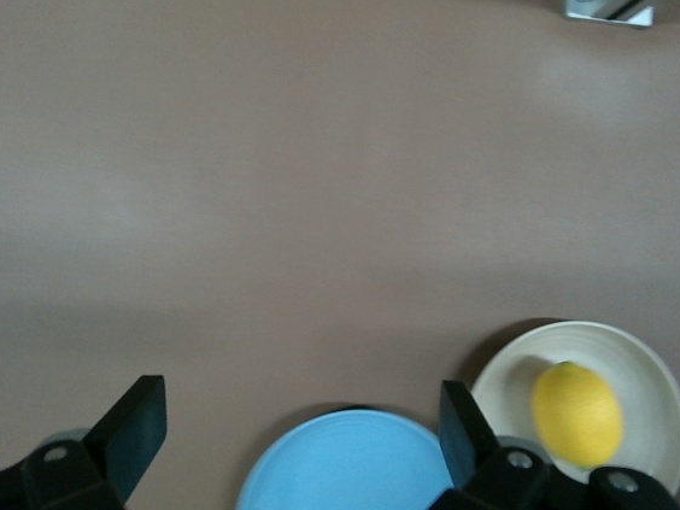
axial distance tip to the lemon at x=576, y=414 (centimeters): 17.9
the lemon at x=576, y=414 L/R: right
